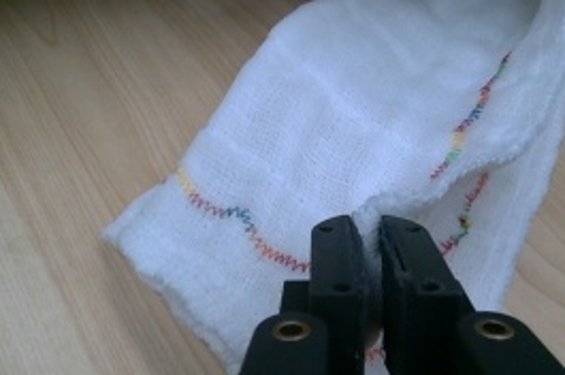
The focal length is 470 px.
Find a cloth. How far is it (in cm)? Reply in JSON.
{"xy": [393, 109], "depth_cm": 20.8}
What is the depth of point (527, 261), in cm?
18.5
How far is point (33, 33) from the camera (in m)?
0.21
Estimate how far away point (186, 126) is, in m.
0.20
